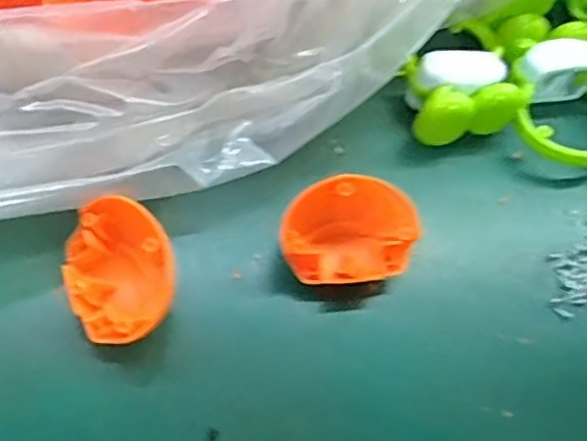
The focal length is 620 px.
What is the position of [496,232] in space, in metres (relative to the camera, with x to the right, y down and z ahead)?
(0.147, 0.008, 0.476)

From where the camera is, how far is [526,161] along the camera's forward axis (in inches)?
19.93

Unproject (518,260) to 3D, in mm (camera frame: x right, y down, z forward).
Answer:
(159, 28, 468)

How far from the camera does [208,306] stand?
1.362ft

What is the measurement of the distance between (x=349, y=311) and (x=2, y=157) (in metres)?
0.25

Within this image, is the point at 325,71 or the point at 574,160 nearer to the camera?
the point at 325,71

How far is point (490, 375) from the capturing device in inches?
16.64

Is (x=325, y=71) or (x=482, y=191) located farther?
(x=482, y=191)

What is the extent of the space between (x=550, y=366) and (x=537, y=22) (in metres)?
0.27

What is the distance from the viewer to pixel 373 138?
0.50 m

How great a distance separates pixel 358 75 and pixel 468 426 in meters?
0.24

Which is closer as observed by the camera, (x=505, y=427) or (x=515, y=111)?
(x=505, y=427)

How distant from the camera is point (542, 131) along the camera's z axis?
0.49 metres

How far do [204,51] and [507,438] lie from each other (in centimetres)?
31.0

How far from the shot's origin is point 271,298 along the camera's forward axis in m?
0.43

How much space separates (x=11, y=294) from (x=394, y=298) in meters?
0.26

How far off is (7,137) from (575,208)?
1.341 ft

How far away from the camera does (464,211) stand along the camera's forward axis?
479 millimetres

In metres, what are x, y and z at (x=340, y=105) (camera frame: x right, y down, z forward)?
(0.033, -0.082, 0.446)

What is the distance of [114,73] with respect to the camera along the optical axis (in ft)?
1.26

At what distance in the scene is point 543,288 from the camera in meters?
0.46
